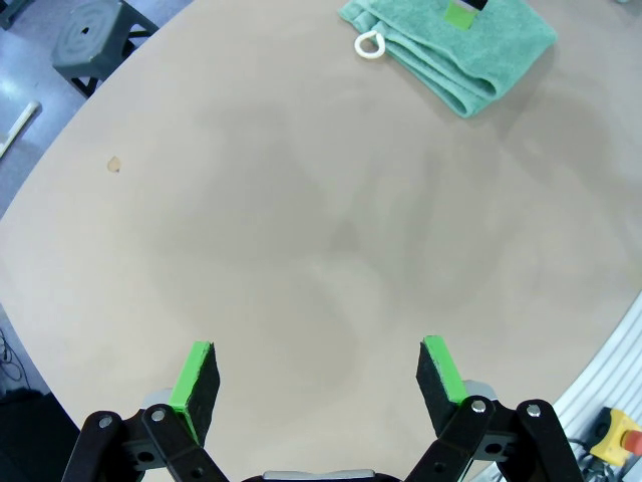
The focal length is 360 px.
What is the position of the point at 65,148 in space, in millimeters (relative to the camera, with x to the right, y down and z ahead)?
(-294, -115, 340)

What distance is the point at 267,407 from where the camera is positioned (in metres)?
0.317

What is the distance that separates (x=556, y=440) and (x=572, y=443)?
1.816 feet

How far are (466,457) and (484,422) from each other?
1.5 centimetres

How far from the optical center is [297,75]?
327mm

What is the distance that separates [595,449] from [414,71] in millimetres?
589

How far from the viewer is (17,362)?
1136 mm

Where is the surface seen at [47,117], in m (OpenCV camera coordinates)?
(-1.192, -0.566, 1.211)

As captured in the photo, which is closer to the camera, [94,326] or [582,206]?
[582,206]

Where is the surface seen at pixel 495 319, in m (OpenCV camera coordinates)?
(0.163, 0.068, 0.309)

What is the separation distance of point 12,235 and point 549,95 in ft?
2.129

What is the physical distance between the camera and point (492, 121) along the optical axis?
1.036ft

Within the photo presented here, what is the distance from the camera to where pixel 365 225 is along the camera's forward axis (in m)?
0.319

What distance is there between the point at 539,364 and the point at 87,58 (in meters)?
1.265

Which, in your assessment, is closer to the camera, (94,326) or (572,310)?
(572,310)

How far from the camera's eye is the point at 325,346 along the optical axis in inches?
12.45

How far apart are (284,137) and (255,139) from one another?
0.090 ft

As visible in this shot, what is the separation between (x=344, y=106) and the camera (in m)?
0.324

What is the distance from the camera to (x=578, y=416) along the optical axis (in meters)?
0.427

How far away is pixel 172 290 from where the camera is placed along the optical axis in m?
0.326
